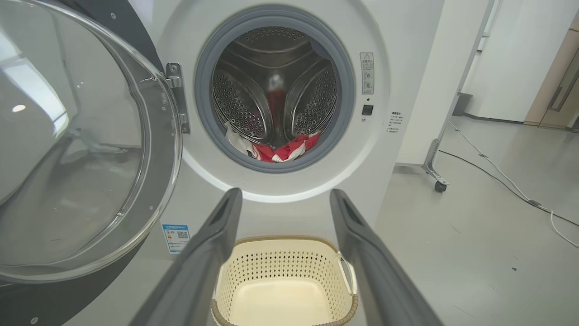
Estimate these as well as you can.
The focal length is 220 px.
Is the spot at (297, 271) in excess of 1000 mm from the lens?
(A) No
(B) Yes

(A)

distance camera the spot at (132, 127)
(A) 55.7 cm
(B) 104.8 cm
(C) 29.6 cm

(C)

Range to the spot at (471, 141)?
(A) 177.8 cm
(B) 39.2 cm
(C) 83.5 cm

(A)

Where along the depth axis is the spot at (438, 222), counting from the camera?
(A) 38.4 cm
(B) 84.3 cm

(B)

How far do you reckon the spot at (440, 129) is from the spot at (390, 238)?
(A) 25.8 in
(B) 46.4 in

(A)

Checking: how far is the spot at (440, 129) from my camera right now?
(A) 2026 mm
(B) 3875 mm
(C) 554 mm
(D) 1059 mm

(D)

